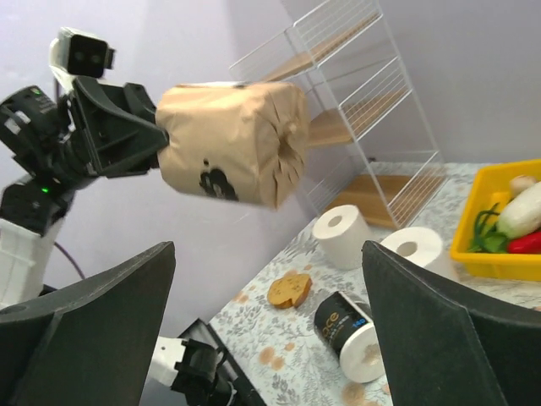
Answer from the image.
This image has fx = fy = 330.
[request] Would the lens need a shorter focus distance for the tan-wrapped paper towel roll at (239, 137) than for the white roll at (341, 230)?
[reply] Yes.
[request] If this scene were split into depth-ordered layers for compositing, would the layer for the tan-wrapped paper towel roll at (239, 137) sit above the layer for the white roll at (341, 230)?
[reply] Yes.
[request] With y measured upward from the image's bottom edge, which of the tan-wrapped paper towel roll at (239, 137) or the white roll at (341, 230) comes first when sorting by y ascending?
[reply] The white roll.
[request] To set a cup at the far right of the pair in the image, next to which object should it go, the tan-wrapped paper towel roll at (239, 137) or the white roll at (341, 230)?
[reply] The white roll.
